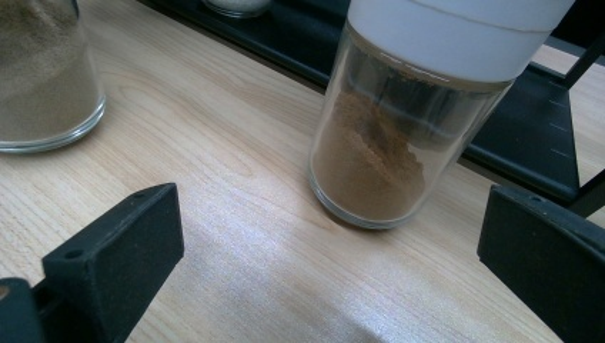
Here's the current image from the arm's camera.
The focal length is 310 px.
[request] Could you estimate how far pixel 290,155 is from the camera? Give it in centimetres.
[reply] 17.3 centimetres
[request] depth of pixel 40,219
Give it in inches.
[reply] 4.8 inches
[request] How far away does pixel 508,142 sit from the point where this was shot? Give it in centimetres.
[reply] 20.6 centimetres
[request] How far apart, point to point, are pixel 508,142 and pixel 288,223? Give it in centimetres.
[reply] 16.4 centimetres
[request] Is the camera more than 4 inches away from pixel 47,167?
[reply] Yes
